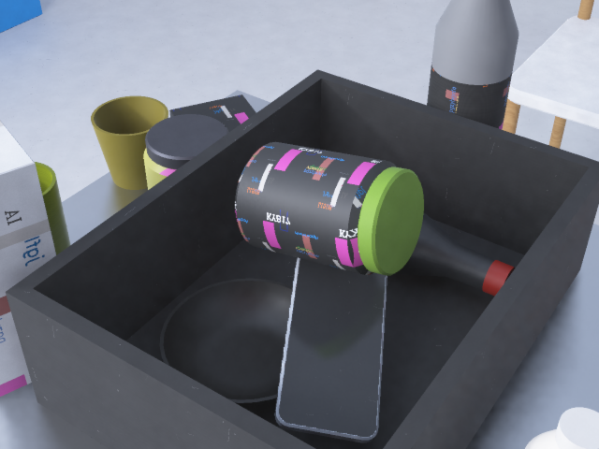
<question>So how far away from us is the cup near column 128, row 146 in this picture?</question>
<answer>around 848 millimeters</answer>
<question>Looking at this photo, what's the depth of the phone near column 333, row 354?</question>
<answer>around 651 millimeters</answer>
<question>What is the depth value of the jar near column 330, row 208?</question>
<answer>around 621 millimeters</answer>
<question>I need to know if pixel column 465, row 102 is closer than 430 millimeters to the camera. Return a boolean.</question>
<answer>false</answer>
